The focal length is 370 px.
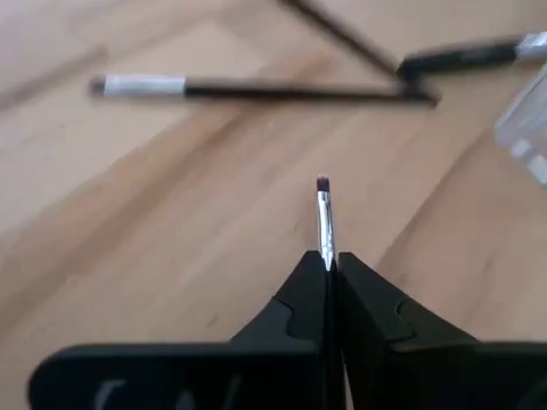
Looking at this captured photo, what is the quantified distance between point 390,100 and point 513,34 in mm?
118

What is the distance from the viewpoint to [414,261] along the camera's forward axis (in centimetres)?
13.2

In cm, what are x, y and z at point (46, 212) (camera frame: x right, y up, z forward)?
(-7.5, -0.2, 12.6)

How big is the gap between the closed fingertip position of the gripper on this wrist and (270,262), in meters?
0.025

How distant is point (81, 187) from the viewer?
0.132 meters

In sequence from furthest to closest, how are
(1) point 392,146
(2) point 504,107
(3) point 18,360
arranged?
(2) point 504,107 > (1) point 392,146 > (3) point 18,360

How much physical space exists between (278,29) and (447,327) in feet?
0.570

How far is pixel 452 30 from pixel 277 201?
0.164 metres

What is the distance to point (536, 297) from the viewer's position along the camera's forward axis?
0.130m

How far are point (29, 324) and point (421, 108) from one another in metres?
0.175

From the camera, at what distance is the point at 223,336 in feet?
0.369

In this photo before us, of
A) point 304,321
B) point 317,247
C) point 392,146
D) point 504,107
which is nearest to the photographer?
point 304,321

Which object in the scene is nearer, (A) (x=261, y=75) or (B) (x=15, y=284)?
(B) (x=15, y=284)

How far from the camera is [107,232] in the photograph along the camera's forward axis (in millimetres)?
125

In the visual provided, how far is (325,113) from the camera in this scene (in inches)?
6.48

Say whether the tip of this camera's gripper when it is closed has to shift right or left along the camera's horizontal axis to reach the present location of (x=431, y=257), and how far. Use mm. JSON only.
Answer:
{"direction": "right", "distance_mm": 42}

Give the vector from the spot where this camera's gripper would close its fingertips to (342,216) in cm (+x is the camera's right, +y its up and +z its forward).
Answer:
(0.9, 1.6, 3.0)

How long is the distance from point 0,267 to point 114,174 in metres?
0.044

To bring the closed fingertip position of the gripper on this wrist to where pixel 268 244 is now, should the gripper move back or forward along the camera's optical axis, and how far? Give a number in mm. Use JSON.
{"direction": "forward", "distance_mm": 21}

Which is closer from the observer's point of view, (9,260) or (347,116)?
(9,260)

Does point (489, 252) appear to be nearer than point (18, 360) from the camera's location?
No

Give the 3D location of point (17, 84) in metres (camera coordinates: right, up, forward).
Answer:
(-0.101, 0.048, 0.152)

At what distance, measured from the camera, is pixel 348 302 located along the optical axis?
8.2cm

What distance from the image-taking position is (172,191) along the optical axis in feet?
0.445

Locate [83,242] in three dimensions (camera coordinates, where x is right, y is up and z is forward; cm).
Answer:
(-6.1, -1.2, 12.2)

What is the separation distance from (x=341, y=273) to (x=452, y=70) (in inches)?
6.12

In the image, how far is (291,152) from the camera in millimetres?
151
